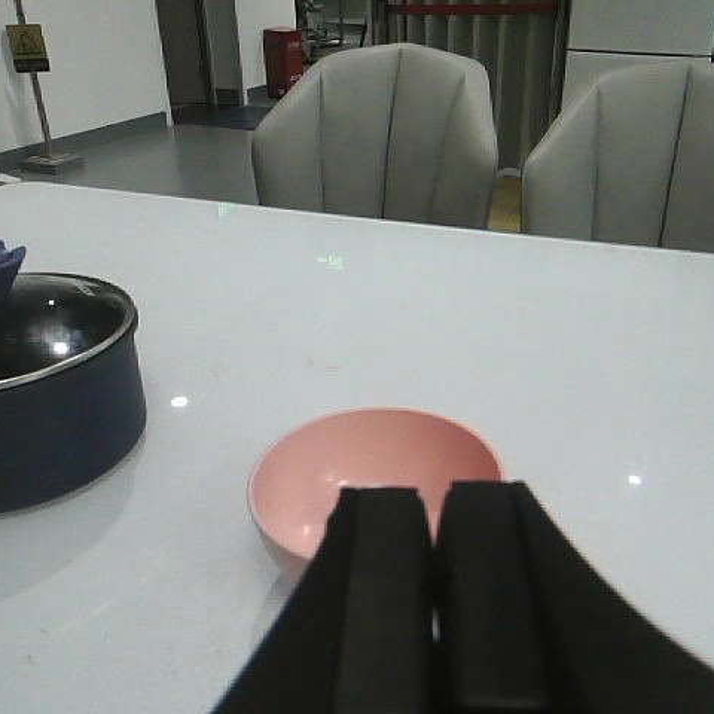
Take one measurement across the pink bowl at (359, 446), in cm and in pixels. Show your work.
Physical size ≈ 13.5 cm
Edges: (252, 517), (480, 439)
Apparent size = √((480 − 252)² + (517 − 439)²) = 241 px
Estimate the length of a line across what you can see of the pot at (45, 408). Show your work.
Physical size ≈ 15.5 cm
Edges: (45, 274), (45, 500)
Apparent size = 500 − 274 = 226 px
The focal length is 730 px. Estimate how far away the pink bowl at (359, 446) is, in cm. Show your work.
Depth = focal length × physical size / apparent size = 730 × 13.5 / 241 = 40.9 cm
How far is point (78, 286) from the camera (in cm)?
51.0
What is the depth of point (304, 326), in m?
0.684
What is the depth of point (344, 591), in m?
0.085
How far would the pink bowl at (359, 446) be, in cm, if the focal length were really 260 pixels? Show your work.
Depth = focal length × physical size / apparent size = 260 × 13.5 / 241 = 14.6 cm
